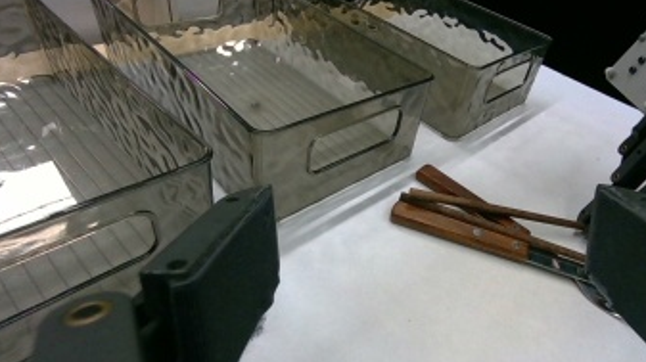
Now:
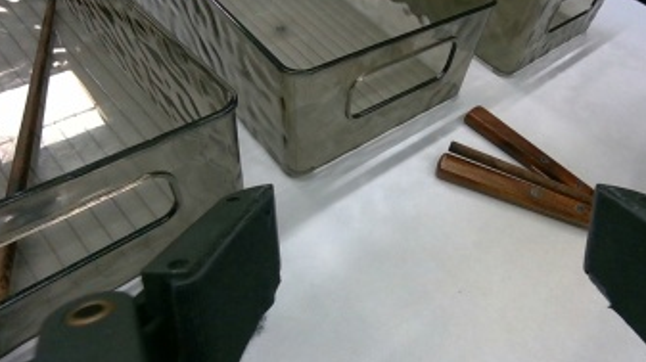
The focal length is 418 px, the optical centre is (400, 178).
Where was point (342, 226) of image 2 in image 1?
[304, 267]
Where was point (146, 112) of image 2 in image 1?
[133, 175]
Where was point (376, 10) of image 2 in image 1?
[339, 88]
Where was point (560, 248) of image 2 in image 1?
[500, 280]
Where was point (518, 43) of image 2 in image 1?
[460, 111]
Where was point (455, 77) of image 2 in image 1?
[405, 140]
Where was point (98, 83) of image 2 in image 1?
[91, 152]
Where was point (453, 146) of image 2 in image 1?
[403, 196]
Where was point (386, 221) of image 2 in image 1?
[343, 261]
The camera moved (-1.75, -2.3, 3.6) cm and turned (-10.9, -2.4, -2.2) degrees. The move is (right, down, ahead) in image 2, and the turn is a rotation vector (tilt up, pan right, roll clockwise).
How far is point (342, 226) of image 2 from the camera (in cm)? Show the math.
Same point in image 1: (304, 267)
Lens distortion: small
Corrected for the turn = (304, 267) rotated by (10.9, 2.4, 2.2) degrees = (322, 182)
Disparity in y = 182 - 226 = -44 px
Pixels from centre = 182 - 178 = 4 px
Depth = (focal length × move down - pixels from centre × move ahead) / disparity = (418 × (-2.3) - 4 × 3.6) / (-44) = (-961.4 - 14.4) / (-44) = -975.8 / (-44) = 22.2 cm
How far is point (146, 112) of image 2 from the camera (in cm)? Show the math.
Same point in image 1: (133, 175)
Lens distortion: small
Corrected for the turn = (133, 175) rotated by (10.9, 2.4, 2.2) degrees = (153, 86)
Disparity in y = 86 - 112 = -26 px
Pixels from centre = 86 - 178 = -92 px
Depth = (focal length × move down - pixels from centre × move ahead) / disparity = (418 × (-2.3) - (-92) × 3.6) / (-26) = (-961.4 - (-331.2)) / (-26) = -630.2 / (-26) = 24.2 cm
